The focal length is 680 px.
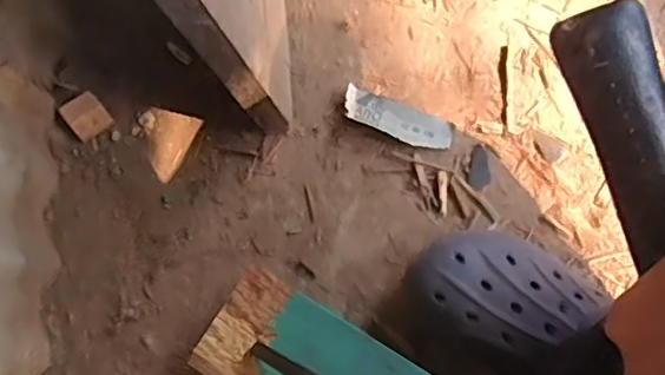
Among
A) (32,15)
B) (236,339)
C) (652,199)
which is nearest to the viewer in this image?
(652,199)

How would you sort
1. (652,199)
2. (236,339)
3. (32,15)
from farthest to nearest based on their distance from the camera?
(32,15)
(236,339)
(652,199)

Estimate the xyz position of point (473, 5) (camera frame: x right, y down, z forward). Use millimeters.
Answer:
(142, -184, 688)

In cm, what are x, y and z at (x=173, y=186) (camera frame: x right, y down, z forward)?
(-14.7, -0.1, 63.2)

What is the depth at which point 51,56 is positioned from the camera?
0.62 m

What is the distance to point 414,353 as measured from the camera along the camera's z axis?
578 mm

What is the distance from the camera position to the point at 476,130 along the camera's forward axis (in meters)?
0.64

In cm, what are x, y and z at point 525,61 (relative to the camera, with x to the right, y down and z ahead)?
(18.7, -12.2, 66.3)

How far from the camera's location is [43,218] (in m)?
0.62

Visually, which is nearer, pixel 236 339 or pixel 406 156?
pixel 236 339

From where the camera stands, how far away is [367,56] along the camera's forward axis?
670 mm

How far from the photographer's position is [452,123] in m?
0.65

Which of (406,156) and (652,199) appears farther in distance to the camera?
(406,156)

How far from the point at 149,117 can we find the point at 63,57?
0.09 meters

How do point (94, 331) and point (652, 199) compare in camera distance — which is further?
point (94, 331)

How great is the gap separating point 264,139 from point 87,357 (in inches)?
9.83

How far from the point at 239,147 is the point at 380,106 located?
5.44 inches

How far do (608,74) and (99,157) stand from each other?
516 mm

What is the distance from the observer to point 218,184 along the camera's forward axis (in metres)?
0.64

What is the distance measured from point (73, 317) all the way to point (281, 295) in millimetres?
197

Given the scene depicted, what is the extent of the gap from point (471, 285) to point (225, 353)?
0.20 m

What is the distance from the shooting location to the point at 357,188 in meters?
0.62

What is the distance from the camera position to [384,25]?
0.68 meters
